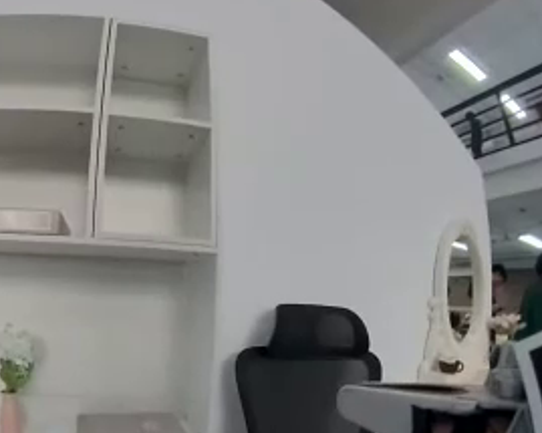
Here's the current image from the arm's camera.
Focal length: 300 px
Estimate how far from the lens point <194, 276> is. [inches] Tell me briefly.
About 32.8 in.
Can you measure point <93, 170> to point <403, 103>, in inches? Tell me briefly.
Straight line: 68.2 in.
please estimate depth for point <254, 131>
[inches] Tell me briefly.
45.7 in.
